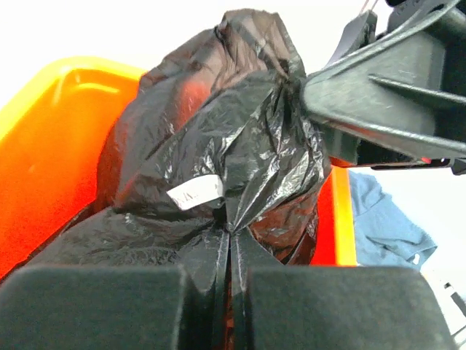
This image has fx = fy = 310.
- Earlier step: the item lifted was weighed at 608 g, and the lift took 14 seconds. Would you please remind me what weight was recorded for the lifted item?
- It was 608 g.
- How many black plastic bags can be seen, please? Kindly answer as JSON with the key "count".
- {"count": 1}
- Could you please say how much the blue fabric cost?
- Sorry, the photo can't show that.
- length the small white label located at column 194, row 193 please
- 2.2cm.
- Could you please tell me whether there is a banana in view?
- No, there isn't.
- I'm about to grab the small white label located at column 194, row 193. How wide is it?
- 1.1cm.
